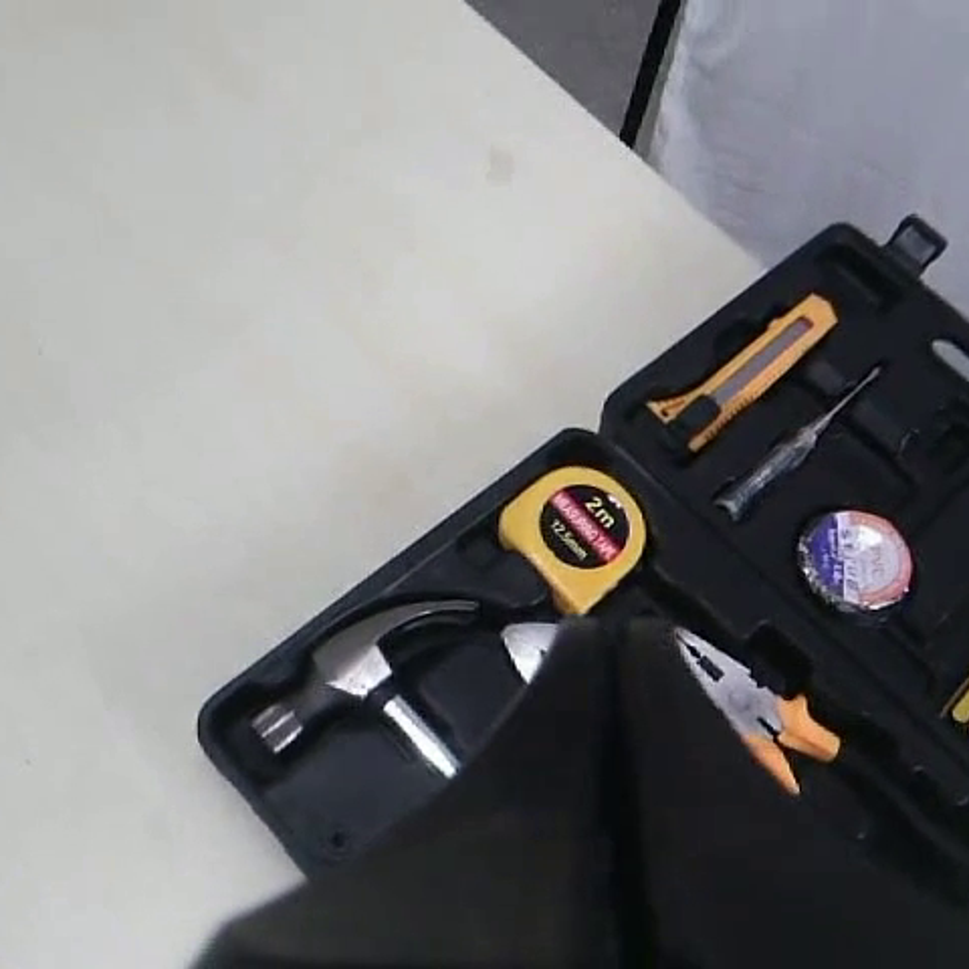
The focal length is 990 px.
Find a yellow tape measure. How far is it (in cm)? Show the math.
Position in the image: (572, 523)
Endpoints: (535, 483), (620, 581)
Apparent size = √((620 - 535)² + (581 - 483)²) = 130 px
Physical size ≈ 5.8 cm
Depth = focal length × physical size / apparent size = 990 × 5.8 / 130 = 44.2 cm
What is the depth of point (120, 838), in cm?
36.9
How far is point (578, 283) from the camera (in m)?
0.550
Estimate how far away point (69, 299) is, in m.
0.478
